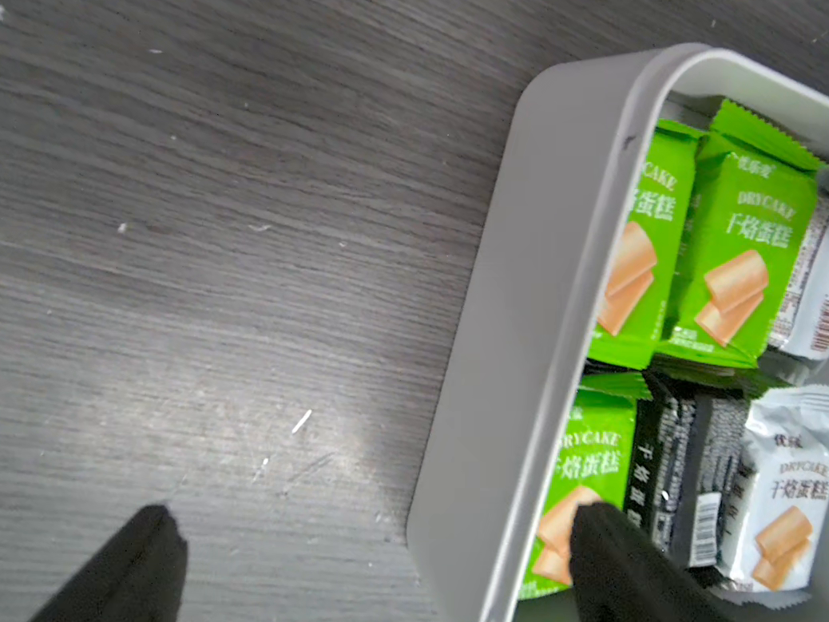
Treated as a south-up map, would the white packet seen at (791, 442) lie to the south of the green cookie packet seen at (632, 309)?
No
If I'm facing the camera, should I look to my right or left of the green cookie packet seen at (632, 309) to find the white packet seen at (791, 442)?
Left
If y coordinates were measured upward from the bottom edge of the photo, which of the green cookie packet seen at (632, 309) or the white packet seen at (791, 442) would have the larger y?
The green cookie packet
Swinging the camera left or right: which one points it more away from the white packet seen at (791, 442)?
Left
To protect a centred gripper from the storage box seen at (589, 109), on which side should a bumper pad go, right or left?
Right
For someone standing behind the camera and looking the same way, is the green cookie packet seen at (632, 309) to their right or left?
Right
